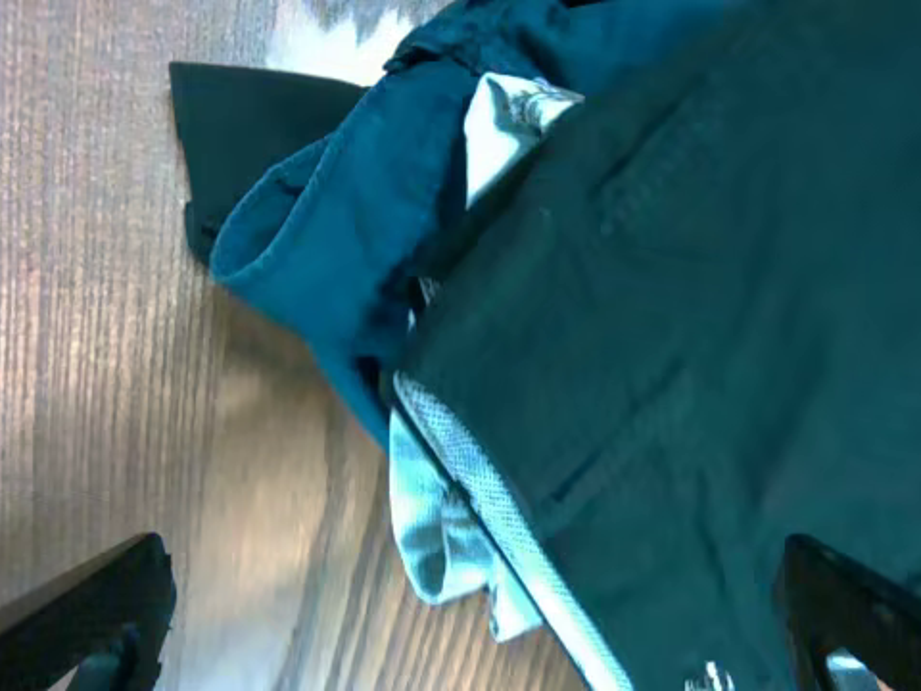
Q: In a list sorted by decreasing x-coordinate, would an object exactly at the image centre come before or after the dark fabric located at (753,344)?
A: after
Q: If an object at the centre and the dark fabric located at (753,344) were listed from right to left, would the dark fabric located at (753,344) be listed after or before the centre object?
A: before
